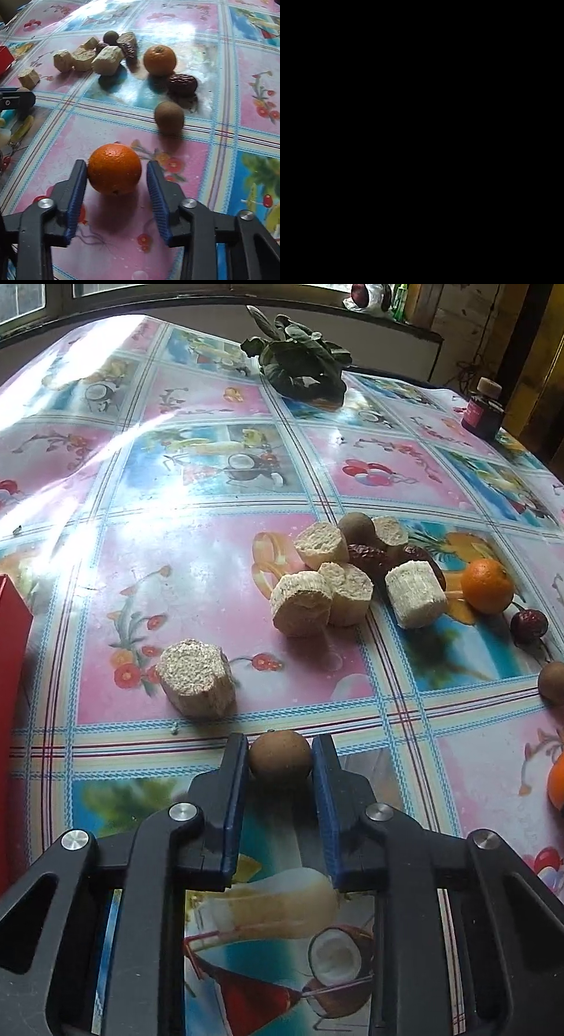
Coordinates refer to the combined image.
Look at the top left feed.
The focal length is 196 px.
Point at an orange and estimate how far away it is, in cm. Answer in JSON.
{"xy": [114, 168], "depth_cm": 10.8}
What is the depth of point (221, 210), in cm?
10.1
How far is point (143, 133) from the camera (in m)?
0.155
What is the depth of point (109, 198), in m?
0.127
